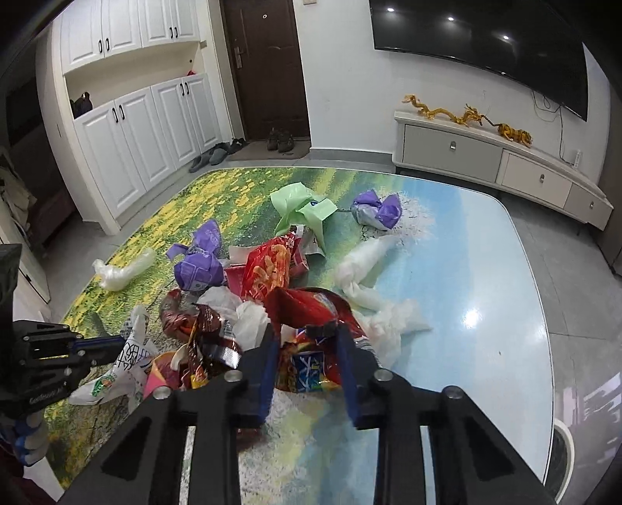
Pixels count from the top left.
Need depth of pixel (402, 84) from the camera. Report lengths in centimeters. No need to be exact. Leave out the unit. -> 102
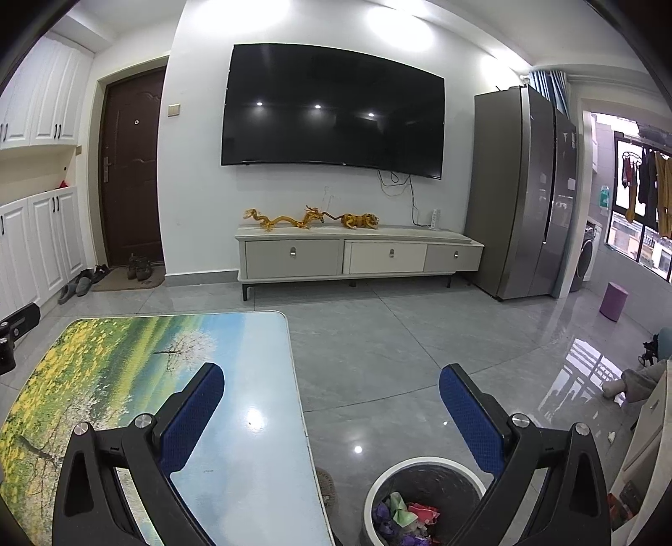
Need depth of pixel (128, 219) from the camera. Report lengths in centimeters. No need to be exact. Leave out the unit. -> 181
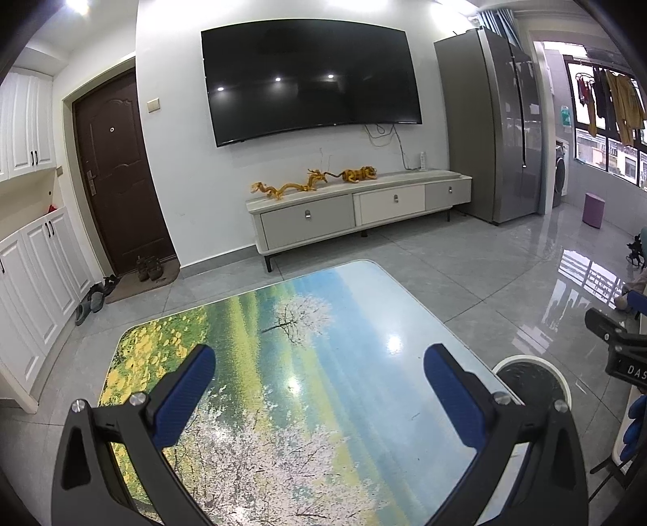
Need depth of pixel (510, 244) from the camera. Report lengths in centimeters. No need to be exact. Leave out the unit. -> 143
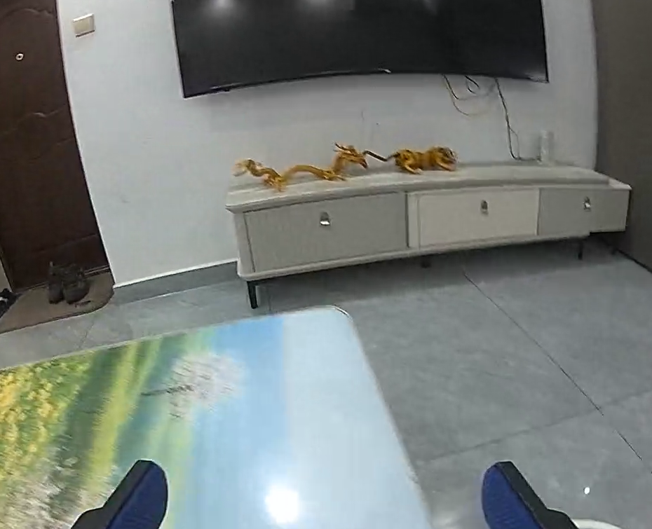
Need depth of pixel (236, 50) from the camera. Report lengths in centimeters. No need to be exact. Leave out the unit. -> 146
